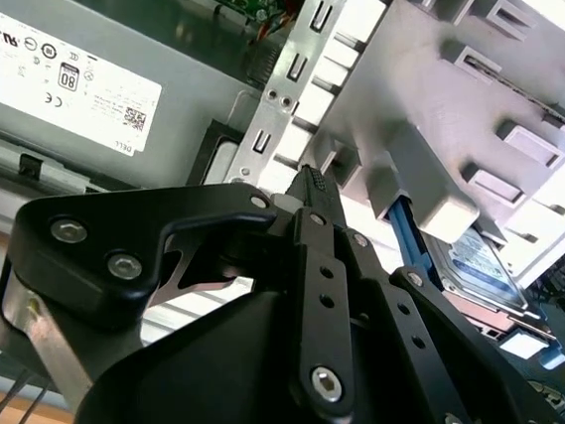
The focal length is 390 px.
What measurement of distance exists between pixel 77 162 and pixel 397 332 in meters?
0.190

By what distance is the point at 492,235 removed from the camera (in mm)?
358

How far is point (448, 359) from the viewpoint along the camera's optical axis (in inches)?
3.83

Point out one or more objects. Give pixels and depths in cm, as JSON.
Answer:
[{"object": "disk", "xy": [477, 261], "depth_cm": 30.5}]

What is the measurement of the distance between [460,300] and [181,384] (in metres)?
0.236

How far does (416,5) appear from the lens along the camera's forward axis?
290mm

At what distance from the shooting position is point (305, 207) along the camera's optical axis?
124mm

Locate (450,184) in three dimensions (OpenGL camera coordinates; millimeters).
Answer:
(104, 17, -243)

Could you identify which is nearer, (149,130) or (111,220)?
(111,220)

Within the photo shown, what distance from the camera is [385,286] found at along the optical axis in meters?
0.100

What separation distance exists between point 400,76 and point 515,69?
0.303ft

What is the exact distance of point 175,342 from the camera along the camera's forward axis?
0.222 feet

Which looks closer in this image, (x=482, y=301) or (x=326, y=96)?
(x=482, y=301)

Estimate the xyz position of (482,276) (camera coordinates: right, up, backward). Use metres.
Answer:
(0.148, -0.048, -0.288)

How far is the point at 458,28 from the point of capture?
30.6cm

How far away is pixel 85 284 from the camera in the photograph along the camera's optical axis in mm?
68

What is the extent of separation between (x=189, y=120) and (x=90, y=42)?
5.5 cm

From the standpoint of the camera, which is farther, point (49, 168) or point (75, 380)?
point (49, 168)
